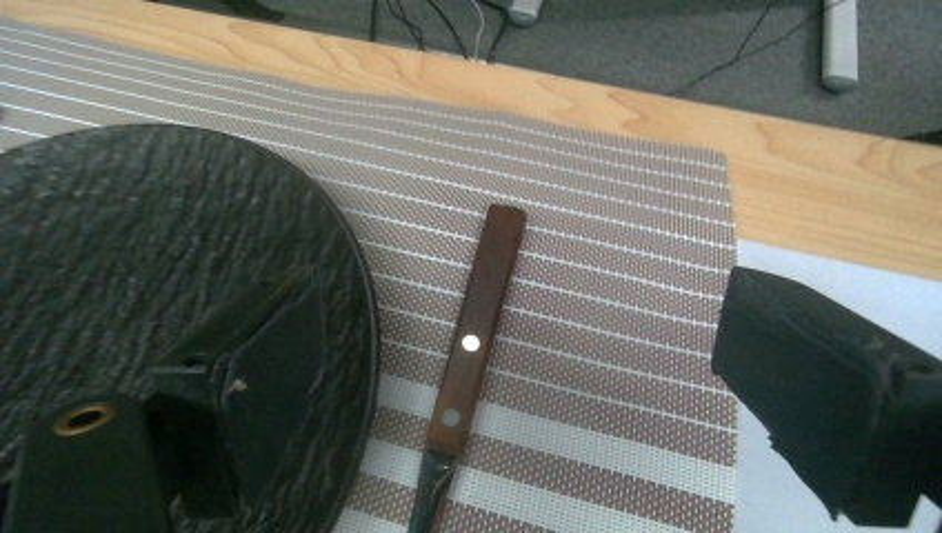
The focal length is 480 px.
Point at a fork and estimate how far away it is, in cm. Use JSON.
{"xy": [467, 378], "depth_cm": 16.7}
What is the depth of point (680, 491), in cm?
15.9
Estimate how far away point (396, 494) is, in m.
0.159
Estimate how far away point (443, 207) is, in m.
0.212
